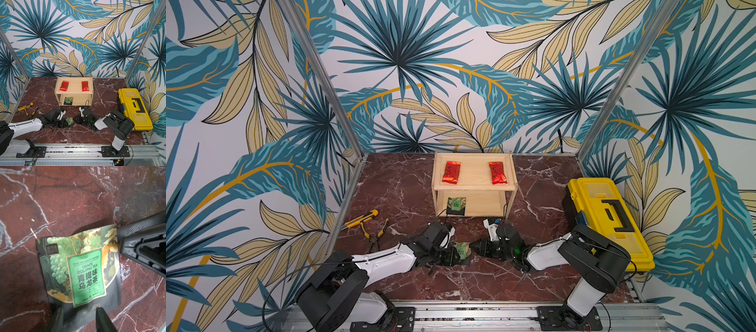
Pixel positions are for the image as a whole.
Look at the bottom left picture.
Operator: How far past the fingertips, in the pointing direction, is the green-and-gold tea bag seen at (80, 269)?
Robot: Along where the gripper points, the separation between its tips and the green-and-gold tea bag seen at (80, 269) is 17 mm.
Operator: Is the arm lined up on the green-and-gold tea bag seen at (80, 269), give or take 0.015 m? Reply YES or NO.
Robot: NO.
